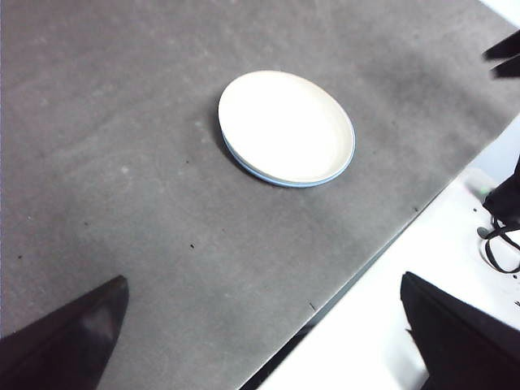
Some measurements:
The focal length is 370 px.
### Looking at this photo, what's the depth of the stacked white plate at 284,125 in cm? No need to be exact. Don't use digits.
fifty-five centimetres

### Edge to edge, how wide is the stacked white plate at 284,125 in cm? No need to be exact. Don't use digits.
twenty centimetres

